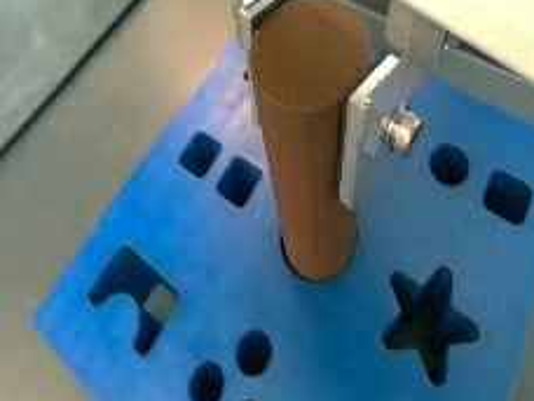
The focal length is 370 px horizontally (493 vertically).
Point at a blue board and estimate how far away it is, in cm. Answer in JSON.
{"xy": [183, 317], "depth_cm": 19.5}
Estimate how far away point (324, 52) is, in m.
0.119
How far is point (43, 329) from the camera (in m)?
0.203
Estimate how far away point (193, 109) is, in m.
0.251
